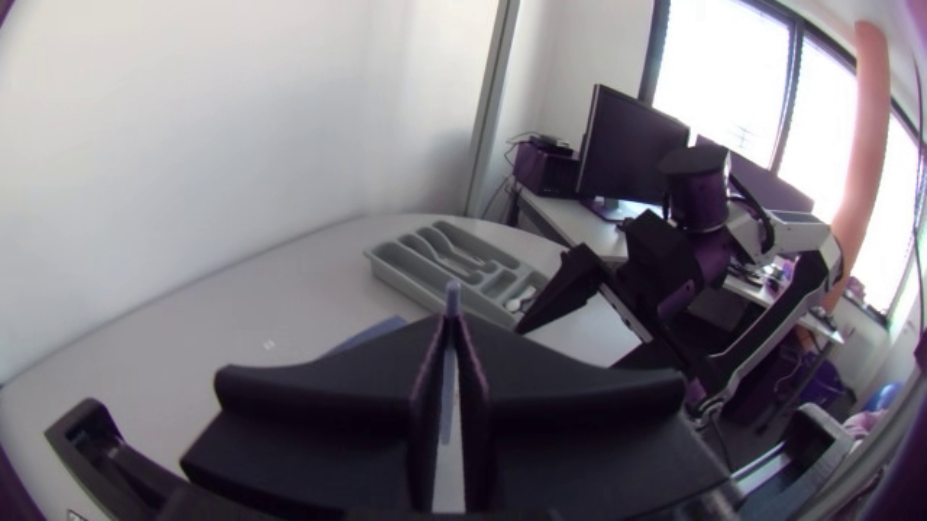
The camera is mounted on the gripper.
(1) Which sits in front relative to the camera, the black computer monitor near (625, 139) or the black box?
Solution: The black computer monitor
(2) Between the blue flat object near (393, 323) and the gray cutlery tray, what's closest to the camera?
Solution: The blue flat object
